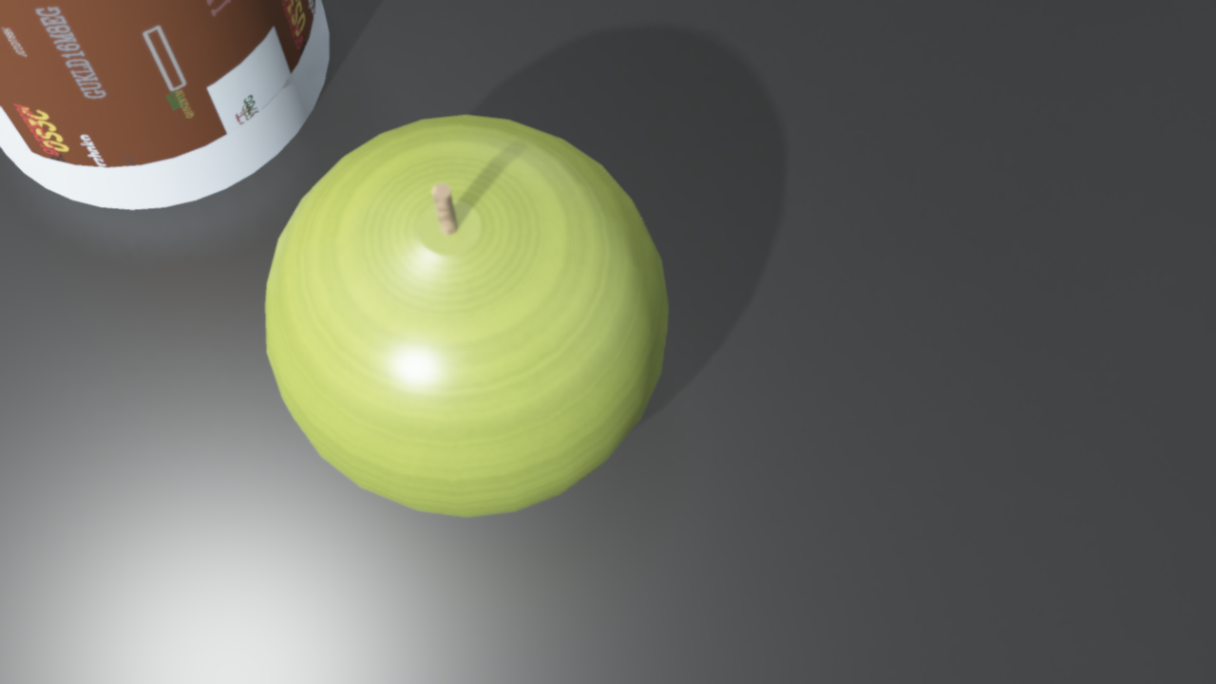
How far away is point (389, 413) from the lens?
0.706 feet

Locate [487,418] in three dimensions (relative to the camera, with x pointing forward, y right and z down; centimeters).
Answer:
(21.5, -1.7, 1.1)

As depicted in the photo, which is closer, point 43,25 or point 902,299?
point 43,25

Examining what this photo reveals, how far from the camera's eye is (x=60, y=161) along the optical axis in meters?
0.27

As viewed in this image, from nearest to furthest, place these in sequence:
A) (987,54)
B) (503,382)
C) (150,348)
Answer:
(503,382) → (150,348) → (987,54)

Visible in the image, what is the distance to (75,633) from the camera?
0.25 m

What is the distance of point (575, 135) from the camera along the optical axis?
0.950 ft

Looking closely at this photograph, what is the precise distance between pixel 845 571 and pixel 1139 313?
0.07 meters

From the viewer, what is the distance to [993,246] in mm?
278

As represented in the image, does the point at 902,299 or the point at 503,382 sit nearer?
the point at 503,382

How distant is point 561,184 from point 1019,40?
0.392 feet

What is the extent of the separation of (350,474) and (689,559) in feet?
0.20

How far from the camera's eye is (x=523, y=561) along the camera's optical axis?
255 mm

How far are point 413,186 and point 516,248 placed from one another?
0.02 meters

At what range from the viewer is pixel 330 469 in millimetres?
262

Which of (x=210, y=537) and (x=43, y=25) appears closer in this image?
(x=43, y=25)

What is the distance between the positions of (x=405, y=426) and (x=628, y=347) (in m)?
0.03

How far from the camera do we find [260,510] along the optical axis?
259 mm

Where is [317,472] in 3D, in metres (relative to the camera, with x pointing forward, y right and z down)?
(0.262, -0.050, 0.022)

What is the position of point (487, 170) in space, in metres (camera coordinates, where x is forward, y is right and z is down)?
(0.221, -0.017, -0.025)

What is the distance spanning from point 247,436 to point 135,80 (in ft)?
0.21

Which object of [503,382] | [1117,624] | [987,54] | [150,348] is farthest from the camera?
[987,54]

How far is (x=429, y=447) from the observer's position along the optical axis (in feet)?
0.71
